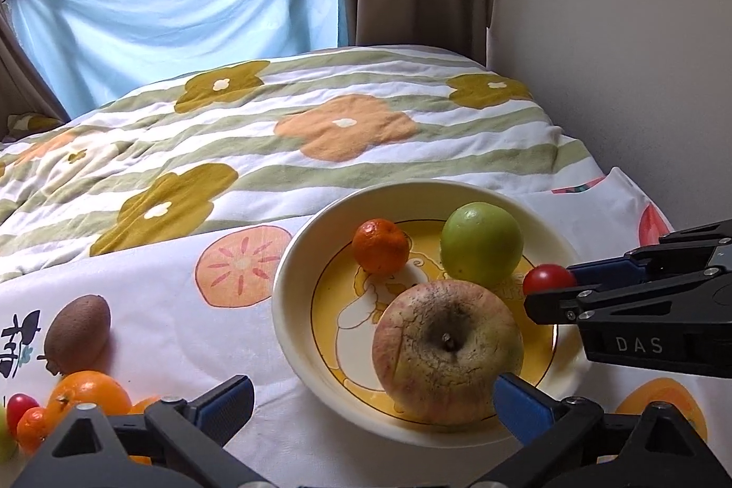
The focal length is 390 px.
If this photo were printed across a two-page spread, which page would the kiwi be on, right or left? Left
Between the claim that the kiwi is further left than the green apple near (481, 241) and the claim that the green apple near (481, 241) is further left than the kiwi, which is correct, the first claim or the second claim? The first claim
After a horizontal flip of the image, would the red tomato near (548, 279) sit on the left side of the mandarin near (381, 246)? Yes
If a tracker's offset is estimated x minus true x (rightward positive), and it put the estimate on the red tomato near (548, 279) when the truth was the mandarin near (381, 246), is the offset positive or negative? Positive
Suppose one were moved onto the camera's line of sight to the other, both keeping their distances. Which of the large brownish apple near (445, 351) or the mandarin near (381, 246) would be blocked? The mandarin
